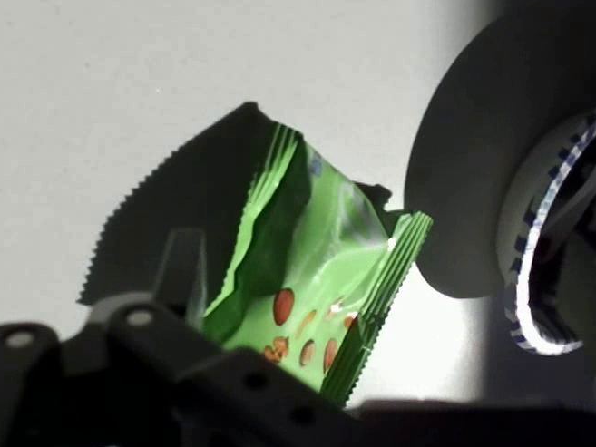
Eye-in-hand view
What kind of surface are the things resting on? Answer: A plain, pale surface
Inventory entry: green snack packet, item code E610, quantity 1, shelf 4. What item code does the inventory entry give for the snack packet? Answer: The item code is E610.
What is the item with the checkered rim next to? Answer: It is to the right of the green packet.
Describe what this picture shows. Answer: A black gripper is close to a green snack packet with pictures of nuts on it, with a round object with a blue and white checkered rim partly in view on the right.
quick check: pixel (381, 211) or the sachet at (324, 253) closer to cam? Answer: Weighing pixel (381, 211) against the sachet at (324, 253) for camera distance, the nearer is the sachet at (324, 253).
